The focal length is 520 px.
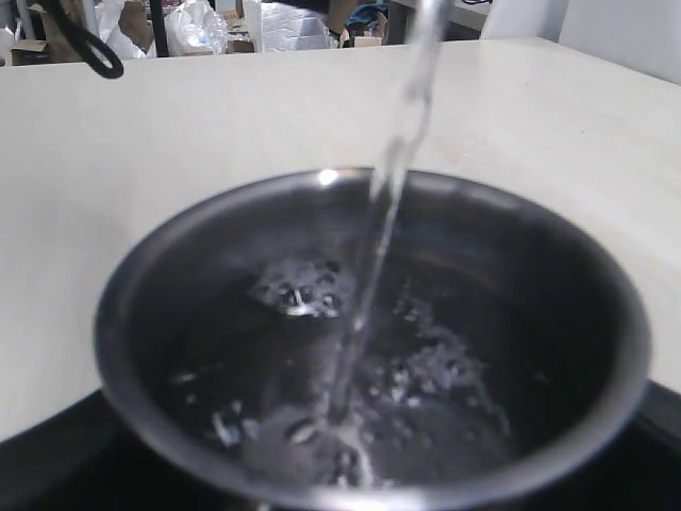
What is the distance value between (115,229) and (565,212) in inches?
8.87

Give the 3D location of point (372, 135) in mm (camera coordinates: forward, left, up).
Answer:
(360, -23, 67)

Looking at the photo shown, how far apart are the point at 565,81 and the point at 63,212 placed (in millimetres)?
437

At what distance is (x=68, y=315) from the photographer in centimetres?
19.5

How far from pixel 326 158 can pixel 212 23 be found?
10.329 feet

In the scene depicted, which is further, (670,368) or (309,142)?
(309,142)

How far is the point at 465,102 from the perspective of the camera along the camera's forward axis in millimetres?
428

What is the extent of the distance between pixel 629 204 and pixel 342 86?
25.1 cm

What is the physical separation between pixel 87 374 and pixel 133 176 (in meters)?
0.148

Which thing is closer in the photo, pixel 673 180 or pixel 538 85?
pixel 673 180

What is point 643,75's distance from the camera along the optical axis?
51.8cm

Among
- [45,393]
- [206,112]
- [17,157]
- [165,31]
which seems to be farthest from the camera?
[165,31]

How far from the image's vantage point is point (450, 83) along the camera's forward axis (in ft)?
1.543

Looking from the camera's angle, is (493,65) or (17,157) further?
(493,65)

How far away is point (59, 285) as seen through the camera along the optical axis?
21.0 cm

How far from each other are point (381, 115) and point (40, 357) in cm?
28.4

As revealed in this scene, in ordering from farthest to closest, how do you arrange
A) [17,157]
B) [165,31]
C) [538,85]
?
[165,31], [538,85], [17,157]

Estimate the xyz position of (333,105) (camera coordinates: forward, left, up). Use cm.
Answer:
(40.7, 0.4, 9.9)

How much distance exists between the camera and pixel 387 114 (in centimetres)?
39.6

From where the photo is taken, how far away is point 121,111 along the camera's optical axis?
37.7 cm

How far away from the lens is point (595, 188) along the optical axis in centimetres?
30.2

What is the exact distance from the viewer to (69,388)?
0.167m

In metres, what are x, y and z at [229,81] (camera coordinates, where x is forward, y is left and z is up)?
(0.450, 0.094, 0.130)
